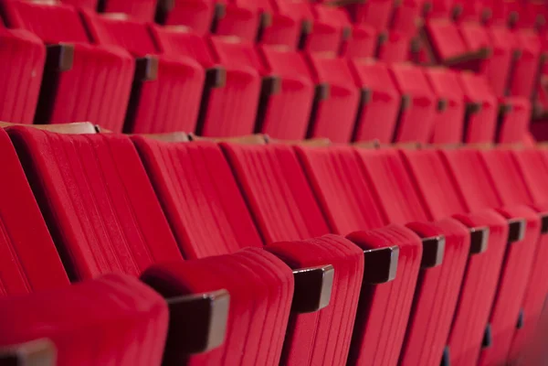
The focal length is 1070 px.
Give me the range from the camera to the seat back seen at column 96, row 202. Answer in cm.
It's roughly 317.6 centimeters from the lens.
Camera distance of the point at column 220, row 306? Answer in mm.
I'd say 2420 millimeters.
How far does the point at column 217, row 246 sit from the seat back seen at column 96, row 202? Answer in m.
I'd say 0.538 meters.
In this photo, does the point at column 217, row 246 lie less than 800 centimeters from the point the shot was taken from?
yes
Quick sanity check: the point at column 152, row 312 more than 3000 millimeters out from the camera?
no
